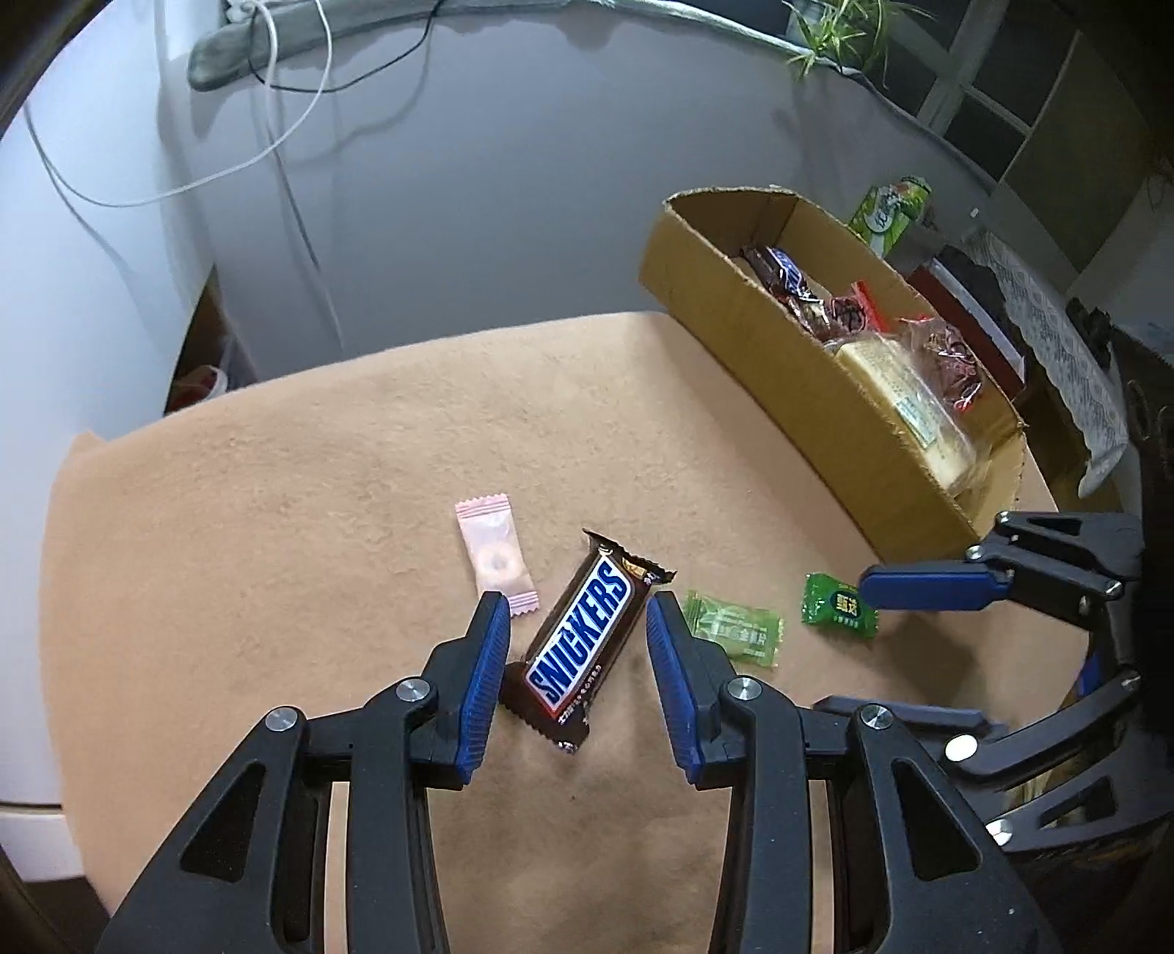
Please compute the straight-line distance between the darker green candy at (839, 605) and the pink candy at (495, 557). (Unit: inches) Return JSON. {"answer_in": 6.2}
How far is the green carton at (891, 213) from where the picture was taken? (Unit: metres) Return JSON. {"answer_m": 0.577}
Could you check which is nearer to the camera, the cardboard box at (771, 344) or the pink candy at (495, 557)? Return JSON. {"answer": "pink candy"}
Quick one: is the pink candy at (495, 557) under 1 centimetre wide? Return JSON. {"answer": false}
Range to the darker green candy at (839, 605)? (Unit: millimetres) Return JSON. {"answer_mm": 183}
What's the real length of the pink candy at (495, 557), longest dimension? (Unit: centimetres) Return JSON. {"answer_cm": 4.9}
